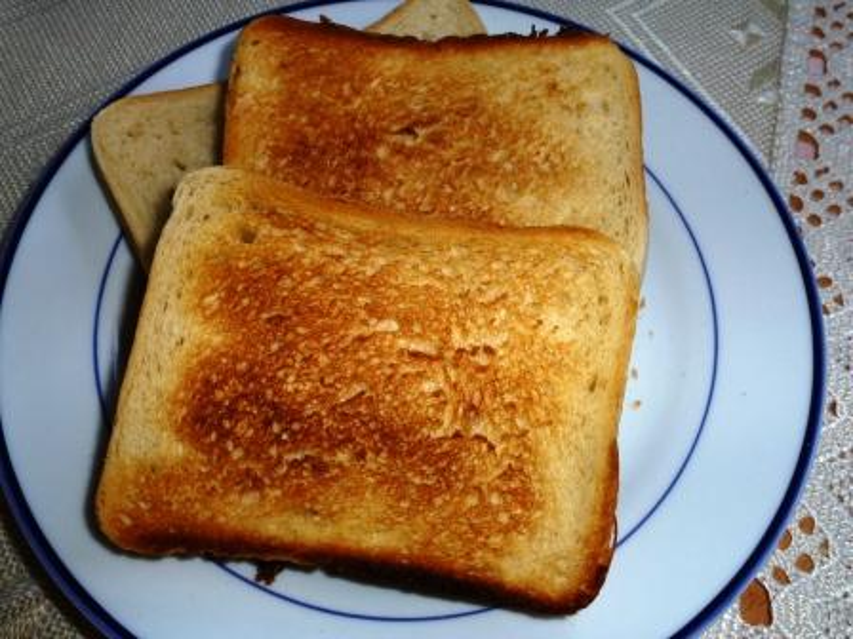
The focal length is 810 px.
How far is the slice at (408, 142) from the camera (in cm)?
24.2
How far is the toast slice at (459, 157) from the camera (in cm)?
24.2
